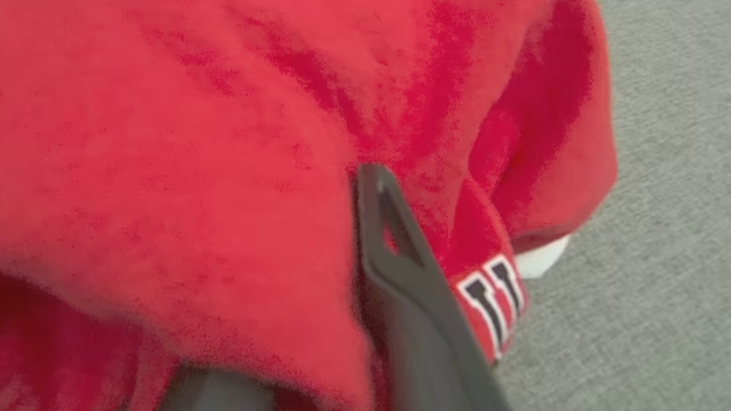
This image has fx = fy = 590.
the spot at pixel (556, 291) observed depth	15.4 centimeters
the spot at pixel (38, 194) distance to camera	7.0 centimeters
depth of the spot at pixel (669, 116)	20.3 centimeters
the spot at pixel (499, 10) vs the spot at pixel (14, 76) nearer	the spot at pixel (14, 76)
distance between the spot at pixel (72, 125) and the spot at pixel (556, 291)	12.1 centimeters
